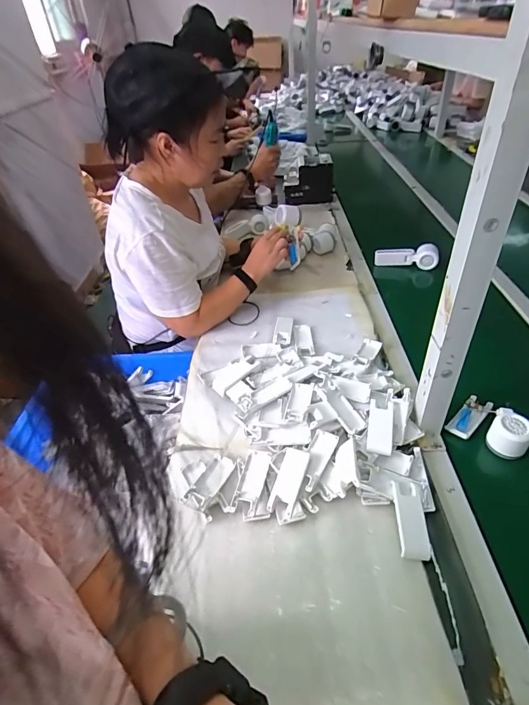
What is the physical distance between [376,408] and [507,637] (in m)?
0.33

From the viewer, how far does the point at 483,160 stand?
41.8 cm

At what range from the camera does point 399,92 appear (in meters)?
2.16

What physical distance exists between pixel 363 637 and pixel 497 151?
0.55m

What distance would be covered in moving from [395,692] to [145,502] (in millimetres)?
376

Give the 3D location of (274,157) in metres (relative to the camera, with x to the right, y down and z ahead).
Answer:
(0.037, -0.707, 1.436)

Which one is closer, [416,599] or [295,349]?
[416,599]

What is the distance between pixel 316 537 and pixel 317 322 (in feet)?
1.69

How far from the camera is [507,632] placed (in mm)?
460

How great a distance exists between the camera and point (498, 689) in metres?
0.42

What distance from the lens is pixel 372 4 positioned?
82.1 cm

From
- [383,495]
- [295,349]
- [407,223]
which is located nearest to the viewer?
[383,495]

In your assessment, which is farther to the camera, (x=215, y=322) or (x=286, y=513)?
(x=215, y=322)

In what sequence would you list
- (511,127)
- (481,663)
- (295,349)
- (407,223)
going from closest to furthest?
1. (511,127)
2. (481,663)
3. (295,349)
4. (407,223)

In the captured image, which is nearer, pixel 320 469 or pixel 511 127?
pixel 511 127

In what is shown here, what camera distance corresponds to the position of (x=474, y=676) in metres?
0.43

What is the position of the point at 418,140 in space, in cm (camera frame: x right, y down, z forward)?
(82.7, -114.4, 212.7)

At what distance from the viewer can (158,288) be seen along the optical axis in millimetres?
862

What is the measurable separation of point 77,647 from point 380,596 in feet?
1.26

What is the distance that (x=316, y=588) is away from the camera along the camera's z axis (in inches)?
19.96

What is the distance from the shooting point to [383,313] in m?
0.93

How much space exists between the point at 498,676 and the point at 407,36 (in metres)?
0.94

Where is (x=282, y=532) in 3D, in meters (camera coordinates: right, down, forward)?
(0.025, 0.253, 0.561)
